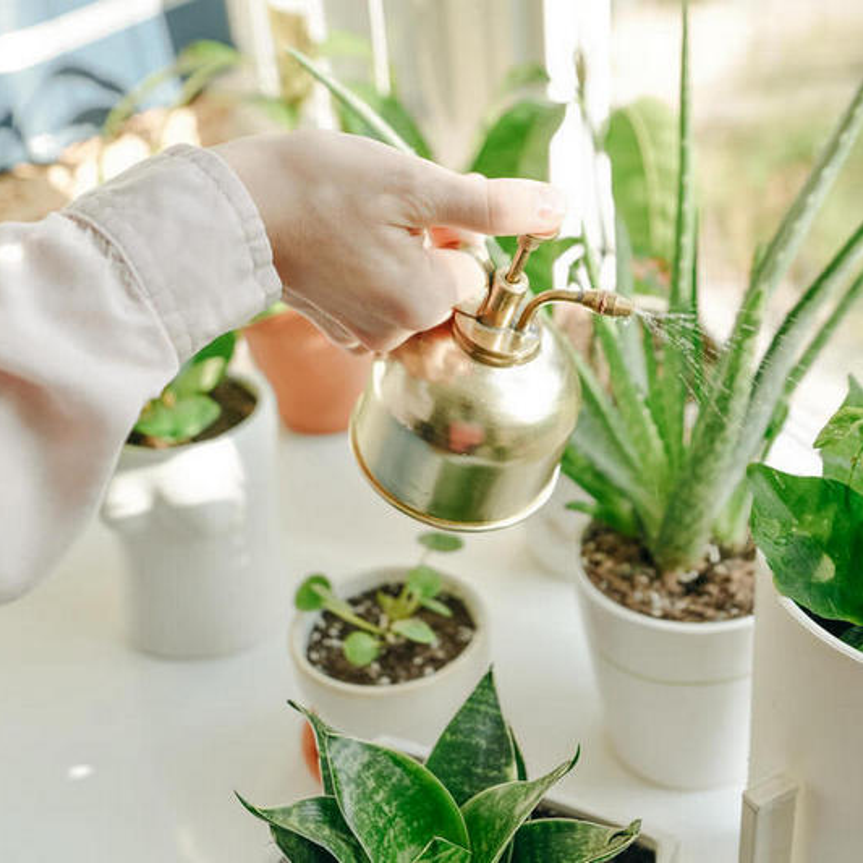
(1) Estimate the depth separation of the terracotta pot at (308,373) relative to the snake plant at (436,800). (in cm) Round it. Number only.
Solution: 46
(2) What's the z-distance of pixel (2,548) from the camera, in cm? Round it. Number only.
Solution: 70
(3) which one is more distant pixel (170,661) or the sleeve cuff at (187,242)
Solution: pixel (170,661)
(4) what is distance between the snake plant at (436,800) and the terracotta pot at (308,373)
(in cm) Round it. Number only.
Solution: 51
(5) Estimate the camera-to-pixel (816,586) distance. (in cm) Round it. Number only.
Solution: 73
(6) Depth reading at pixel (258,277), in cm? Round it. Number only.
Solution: 73
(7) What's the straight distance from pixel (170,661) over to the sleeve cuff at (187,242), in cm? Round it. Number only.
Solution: 41
